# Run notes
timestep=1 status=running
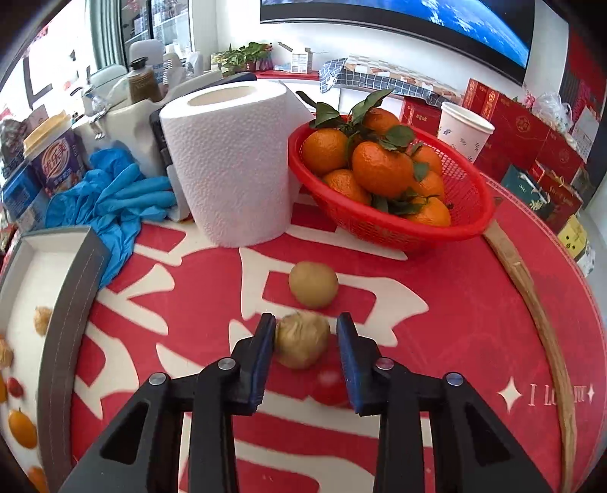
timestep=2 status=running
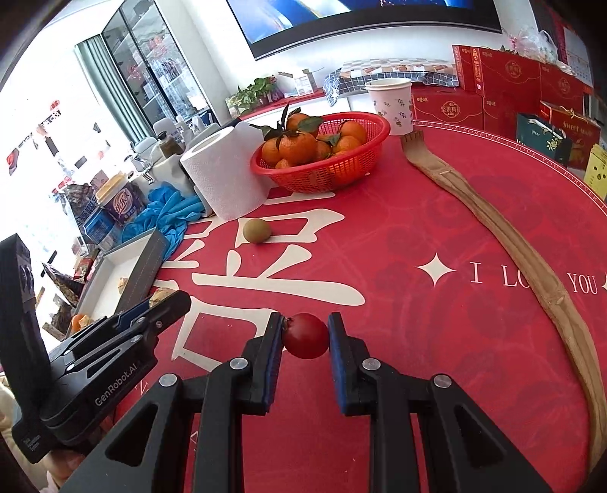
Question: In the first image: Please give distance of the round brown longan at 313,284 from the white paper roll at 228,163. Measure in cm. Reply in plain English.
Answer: Best guess: 8.0 centimeters.

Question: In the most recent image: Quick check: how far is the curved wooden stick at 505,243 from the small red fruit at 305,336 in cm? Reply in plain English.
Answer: Roughly 16.2 centimeters.

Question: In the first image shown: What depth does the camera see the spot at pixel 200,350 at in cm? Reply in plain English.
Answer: It's roughly 11.8 centimeters from the lens.

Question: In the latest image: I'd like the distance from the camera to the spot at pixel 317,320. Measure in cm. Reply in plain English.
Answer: About 11.4 centimeters from the camera.

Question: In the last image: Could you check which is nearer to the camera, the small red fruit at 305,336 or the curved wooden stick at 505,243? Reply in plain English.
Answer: Going with the small red fruit.

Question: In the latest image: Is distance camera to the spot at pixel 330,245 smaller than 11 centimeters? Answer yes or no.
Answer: no

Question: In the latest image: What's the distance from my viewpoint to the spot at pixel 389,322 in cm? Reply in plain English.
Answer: It's 13.9 centimeters away.

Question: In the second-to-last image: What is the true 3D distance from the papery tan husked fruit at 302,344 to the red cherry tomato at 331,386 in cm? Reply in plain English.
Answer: roughly 3.3 centimeters

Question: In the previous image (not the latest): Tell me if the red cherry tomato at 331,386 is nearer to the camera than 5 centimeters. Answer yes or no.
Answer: no

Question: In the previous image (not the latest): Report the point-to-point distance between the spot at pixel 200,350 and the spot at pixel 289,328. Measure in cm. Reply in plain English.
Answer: It comes to 5.9 centimeters.

